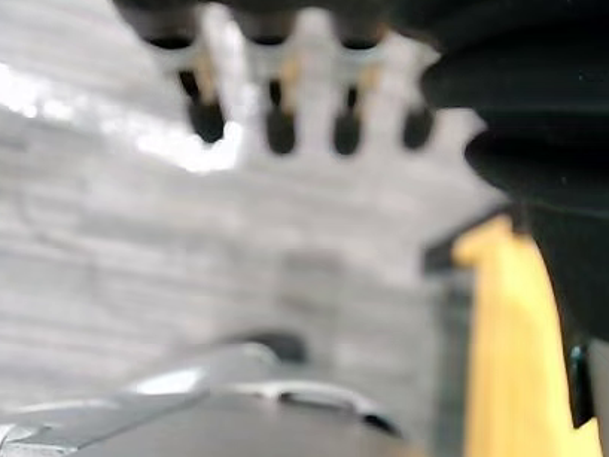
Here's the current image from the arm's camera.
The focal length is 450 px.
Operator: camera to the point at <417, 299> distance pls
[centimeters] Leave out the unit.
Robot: 60.3
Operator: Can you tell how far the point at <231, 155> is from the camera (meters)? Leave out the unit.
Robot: 0.602
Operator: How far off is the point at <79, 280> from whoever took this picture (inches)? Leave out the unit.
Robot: 20.4
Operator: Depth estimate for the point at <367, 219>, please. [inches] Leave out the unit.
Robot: 24.4
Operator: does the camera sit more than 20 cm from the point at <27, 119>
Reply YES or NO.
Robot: YES
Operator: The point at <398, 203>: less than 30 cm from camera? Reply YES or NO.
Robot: NO
